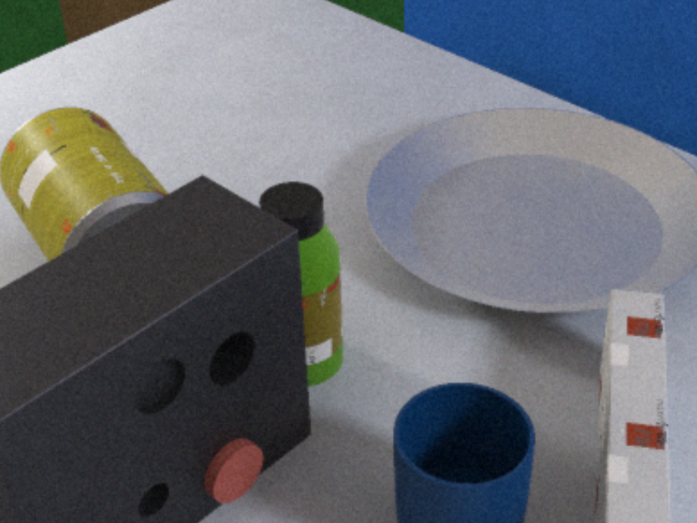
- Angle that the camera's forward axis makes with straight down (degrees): 51°
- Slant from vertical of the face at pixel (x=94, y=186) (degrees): 80°
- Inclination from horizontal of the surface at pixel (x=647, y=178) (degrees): 34°
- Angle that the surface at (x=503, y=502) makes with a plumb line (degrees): 1°
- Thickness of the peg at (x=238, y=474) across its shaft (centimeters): 3 cm
